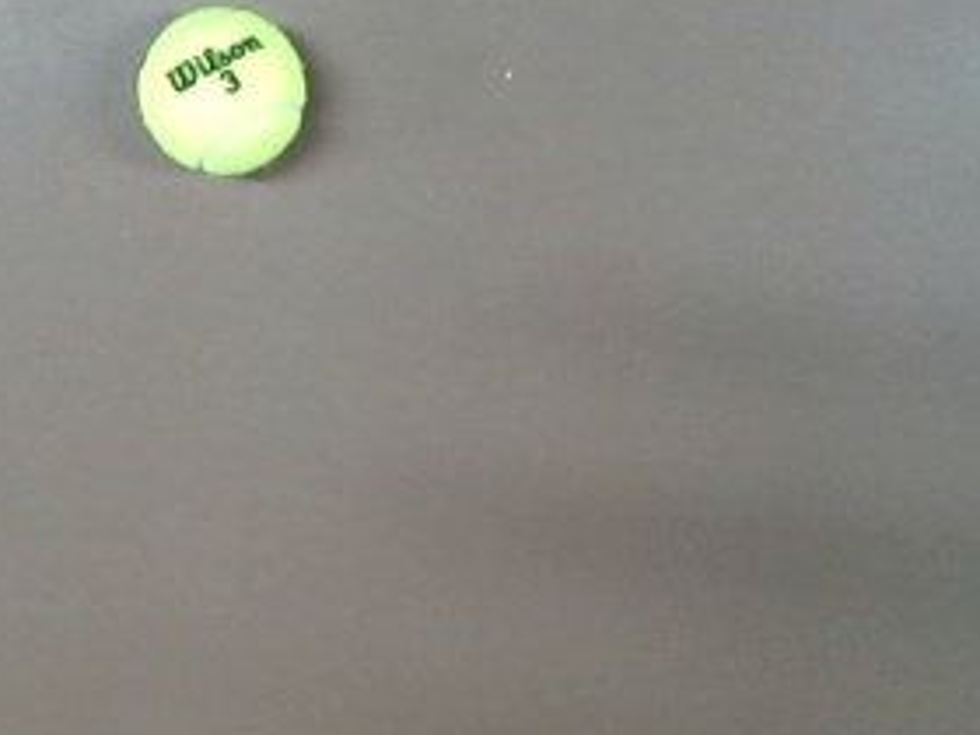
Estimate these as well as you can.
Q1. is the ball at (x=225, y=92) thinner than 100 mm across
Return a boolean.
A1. True

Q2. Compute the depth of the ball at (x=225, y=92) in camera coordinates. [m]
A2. That's 0.539 m.

